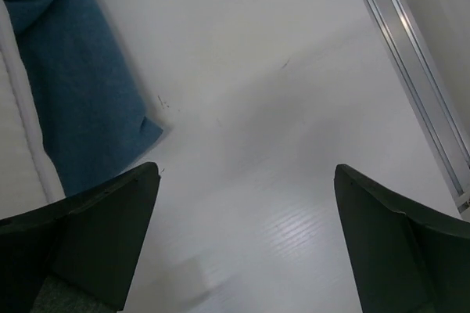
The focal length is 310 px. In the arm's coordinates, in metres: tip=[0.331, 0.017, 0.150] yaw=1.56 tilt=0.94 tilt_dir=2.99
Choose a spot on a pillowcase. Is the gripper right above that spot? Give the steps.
Pillowcase: at (70, 79)
Spot straight below the gripper: (223, 159)
Offset right in the image ~ -0.118 m
Offset up in the image ~ 0.062 m
Image right, in the arm's axes = (cos(yaw), sin(yaw)) = (cos(1.56), sin(1.56)) = (0.011, 1.000)
Image up, in the arm's axes = (-sin(yaw), cos(yaw)) = (-1.000, 0.011)
Move = offset right * image right + offset up * image up = -0.118 * (0.011, 1.000) + 0.062 * (-1.000, 0.011) = (-0.063, -0.117) m
New position = tip + move = (0.331, 0.017) + (-0.063, -0.117) = (0.268, -0.100) m
Distance to move = sqrt((-0.063)**2 + (-0.117)**2) = 0.133 m
Lined up (within 0.02 m)? 0.133 >= 0.02, so no
